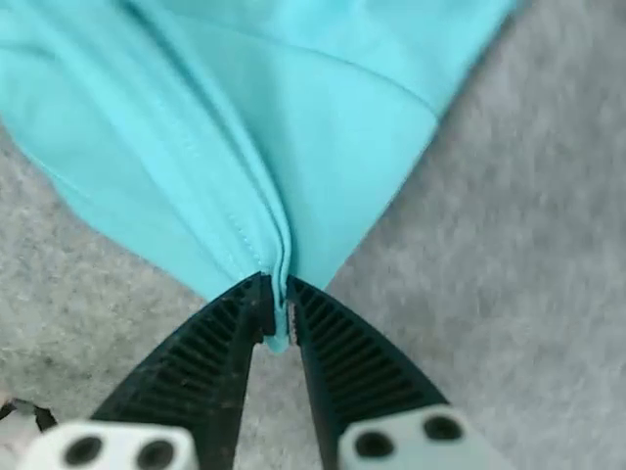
### Need the farther of the surface at column 209, row 173 and the surface at column 245, row 450 from the camera. Answer in JSON.
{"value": "surface at column 245, row 450"}

### I'd like to know which is nearer the camera: the surface at column 499, row 341 or the surface at column 494, row 90. Answer in JSON.
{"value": "surface at column 494, row 90"}

### Now find how far the surface at column 499, row 341 is from the surface at column 245, row 450. In millimetres, please. Answer in JSON.
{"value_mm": 138}

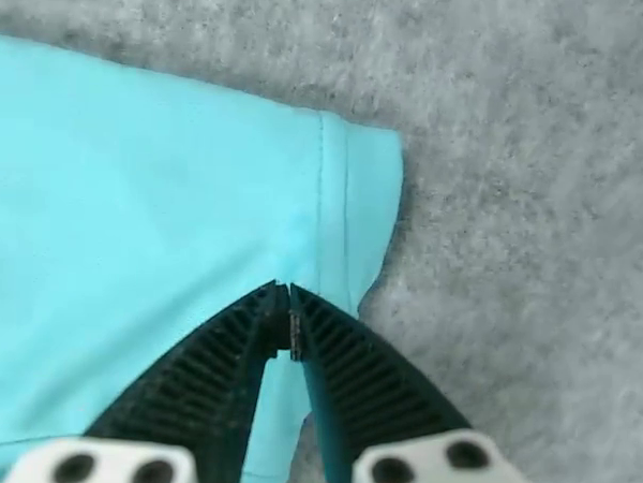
### Now find how far the surface at column 245, row 177 is from the surface at column 467, row 170. In millimetres, please. Answer in JSON.
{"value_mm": 76}

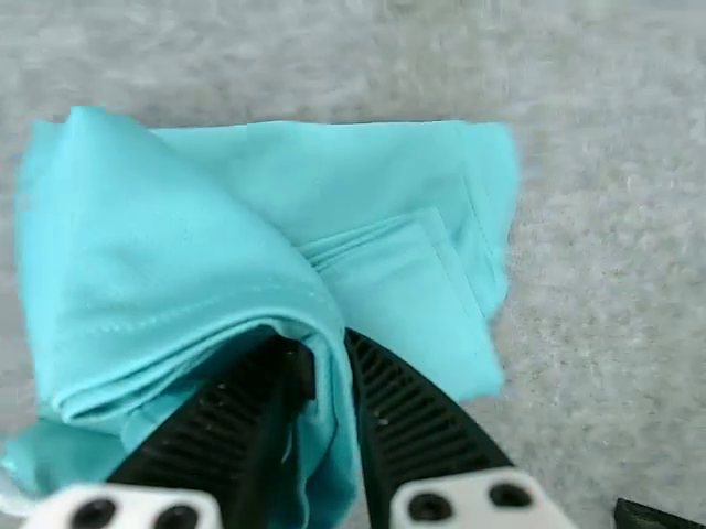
### Now find how far the surface at column 404, row 474 is from the surface at column 128, row 38. In millimetres, please. Answer in JSON.
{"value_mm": 201}

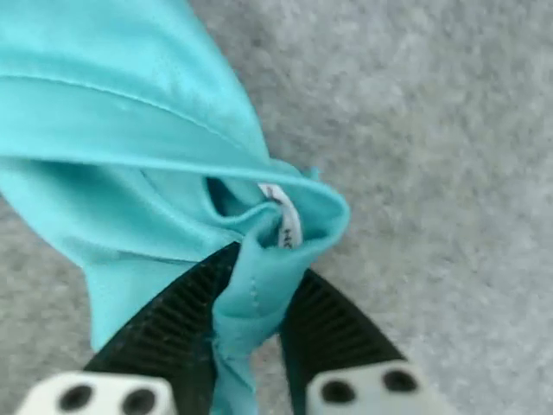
### Now find how far the surface at column 337, row 335 is from the surface at column 363, row 128. In millimetres, please. Answer in JSON.
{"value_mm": 89}

